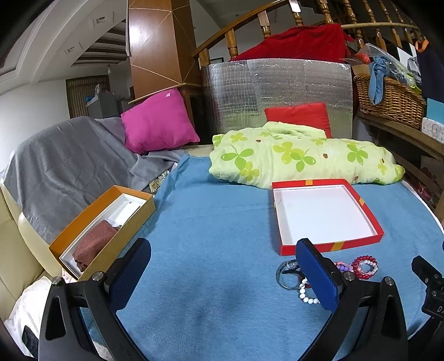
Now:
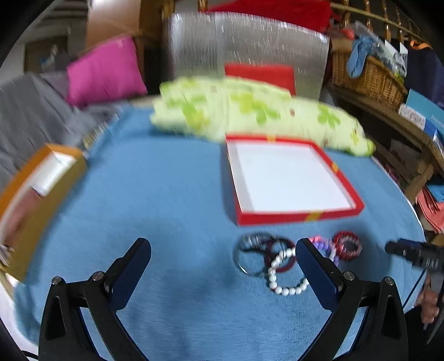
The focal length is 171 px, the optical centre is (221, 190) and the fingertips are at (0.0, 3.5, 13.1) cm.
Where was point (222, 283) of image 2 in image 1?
[266, 294]
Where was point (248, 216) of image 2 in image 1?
[287, 246]
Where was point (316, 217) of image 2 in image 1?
[340, 245]
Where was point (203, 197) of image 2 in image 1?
[255, 235]
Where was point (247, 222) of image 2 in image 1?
[287, 251]
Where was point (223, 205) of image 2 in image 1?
[270, 240]
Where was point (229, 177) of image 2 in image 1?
[274, 218]
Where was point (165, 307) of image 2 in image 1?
[224, 309]
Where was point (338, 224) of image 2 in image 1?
[359, 250]
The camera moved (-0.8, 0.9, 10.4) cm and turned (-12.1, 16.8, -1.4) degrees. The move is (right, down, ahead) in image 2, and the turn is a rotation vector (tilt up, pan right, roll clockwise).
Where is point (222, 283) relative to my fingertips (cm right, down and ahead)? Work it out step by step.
Match in image 1: (266, 294)
Lens distortion: too large to triangulate
Estimated depth ≈ 18.5 cm
Right of the camera ≈ 0.1 cm
Down from the camera ≈ 11.3 cm
From the fingertips = (right, down, depth) − fingertips = (0.1, 11.3, 18.5) − (0.0, 3.5, 13.1) = (0.1, 7.8, 5.4) cm
Between the fingers? no
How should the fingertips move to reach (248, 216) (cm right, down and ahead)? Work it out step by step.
Match in image 1: (287, 246)
Lens distortion: too large to triangulate
Estimated depth ≈ 23.7 cm
Right of the camera = (x − centre x) × depth / focal length = (248 − 221) × 23.7 / 171 = 3.7 cm
Down from the camera = (y − centre y) × depth / focal length = (216 − 190) × 23.7 / 171 = 3.6 cm
From the fingertips = (right, down, depth) − fingertips = (3.7, 3.6, 23.7) − (0.0, 3.5, 13.1) = (3.7, 0.1, 10.6) cm
Between the fingers? no
